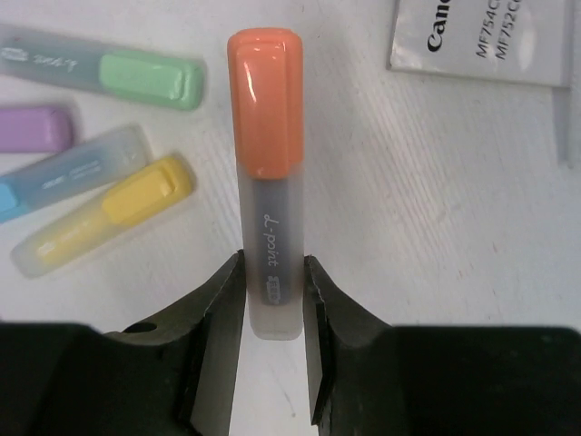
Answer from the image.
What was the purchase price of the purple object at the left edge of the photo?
The price cannot be determined from the photo.
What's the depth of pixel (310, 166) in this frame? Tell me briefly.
Approximately 183 mm.
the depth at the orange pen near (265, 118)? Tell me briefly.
Close to 105 mm.
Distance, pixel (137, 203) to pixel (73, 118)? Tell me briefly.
Estimated: 61 mm.
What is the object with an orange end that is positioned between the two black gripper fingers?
It appears to be a marker-style pen with an orange cap.
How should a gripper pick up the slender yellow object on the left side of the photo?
It should close gently across the narrow width near the middle, taking care not to disturb the neighbouring objects.
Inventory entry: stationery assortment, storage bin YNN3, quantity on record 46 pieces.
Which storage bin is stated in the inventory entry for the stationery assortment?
Storage bin YNN3.
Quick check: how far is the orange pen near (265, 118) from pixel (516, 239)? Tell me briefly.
Roughly 150 mm.
